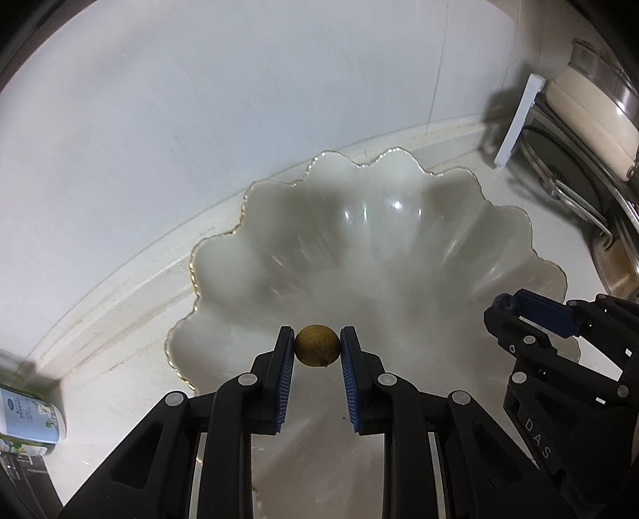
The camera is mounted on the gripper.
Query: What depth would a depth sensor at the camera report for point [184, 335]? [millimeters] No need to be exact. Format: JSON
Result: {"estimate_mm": 130}
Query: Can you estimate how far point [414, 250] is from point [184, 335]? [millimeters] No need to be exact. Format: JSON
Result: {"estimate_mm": 192}
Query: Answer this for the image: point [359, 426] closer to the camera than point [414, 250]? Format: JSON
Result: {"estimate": true}
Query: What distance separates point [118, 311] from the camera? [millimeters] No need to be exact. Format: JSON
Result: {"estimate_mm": 176}
